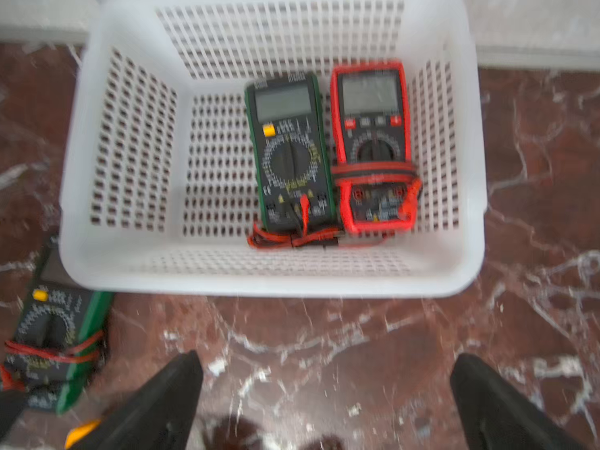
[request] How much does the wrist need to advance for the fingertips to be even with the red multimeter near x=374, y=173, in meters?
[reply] 0.182 m.
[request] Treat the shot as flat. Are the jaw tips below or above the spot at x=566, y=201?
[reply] Below.
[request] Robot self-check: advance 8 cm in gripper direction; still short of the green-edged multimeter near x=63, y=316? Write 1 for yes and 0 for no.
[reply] 1
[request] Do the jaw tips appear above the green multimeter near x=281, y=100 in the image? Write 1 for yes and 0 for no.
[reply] 0.
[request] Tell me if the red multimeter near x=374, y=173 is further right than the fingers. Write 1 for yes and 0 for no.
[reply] 1
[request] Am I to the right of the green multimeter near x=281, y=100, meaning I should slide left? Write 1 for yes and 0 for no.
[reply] 1
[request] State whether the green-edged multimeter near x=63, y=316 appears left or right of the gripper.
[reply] Left.
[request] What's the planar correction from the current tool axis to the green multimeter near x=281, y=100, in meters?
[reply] Left: 0.053 m; up: 0.053 m.
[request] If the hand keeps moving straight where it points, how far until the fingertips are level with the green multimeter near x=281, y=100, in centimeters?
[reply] 27.1 cm.
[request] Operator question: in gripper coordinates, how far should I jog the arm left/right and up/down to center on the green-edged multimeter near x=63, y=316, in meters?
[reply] Left: 0.285 m; down: 0.140 m.
